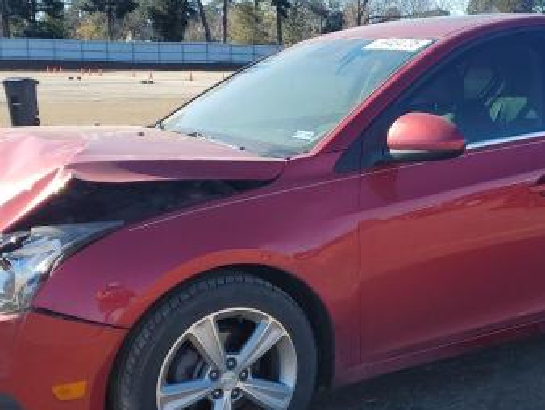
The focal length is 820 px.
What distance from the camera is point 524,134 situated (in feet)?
12.2

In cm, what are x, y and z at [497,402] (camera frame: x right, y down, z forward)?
(102, 90, 362)

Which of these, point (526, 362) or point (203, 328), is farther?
point (526, 362)

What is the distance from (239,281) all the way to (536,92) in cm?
180

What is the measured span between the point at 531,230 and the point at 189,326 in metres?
1.65

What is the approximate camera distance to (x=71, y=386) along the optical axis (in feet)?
9.16

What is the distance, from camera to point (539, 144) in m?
3.71

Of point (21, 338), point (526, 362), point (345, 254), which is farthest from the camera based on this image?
point (526, 362)

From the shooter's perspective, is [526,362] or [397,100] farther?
[526,362]

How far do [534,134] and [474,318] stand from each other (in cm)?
90

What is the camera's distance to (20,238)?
9.21ft

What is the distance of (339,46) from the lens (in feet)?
13.8

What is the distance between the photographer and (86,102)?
21.7 meters

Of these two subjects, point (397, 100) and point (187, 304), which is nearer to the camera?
point (187, 304)

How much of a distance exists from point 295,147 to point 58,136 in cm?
106

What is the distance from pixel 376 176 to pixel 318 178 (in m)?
0.26

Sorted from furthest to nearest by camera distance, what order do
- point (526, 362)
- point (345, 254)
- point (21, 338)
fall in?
point (526, 362) → point (345, 254) → point (21, 338)

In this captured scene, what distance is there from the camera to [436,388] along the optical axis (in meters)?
3.80

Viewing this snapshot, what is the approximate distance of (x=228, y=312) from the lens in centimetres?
300

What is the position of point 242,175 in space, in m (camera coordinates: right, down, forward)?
(-0.11, -0.11, 3.09)

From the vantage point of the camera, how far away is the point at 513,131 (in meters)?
3.69

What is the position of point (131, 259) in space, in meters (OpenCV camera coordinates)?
(-0.47, 0.18, 2.80)

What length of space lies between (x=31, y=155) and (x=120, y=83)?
33.2 m
